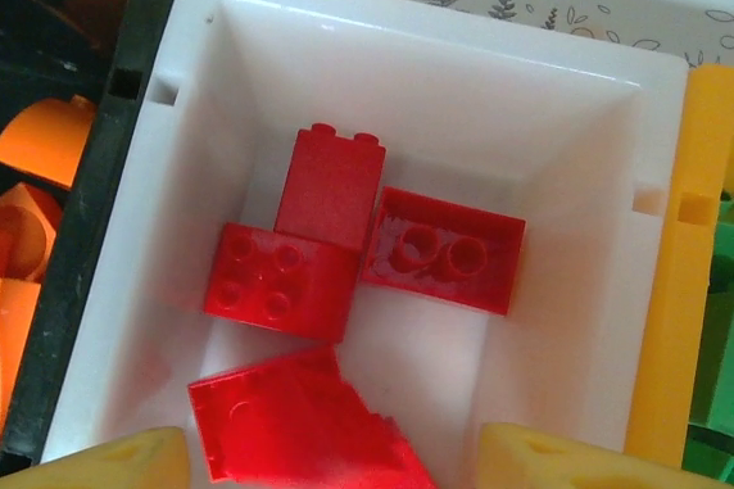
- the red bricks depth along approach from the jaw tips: 0.075 m
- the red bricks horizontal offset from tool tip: left by 0.014 m
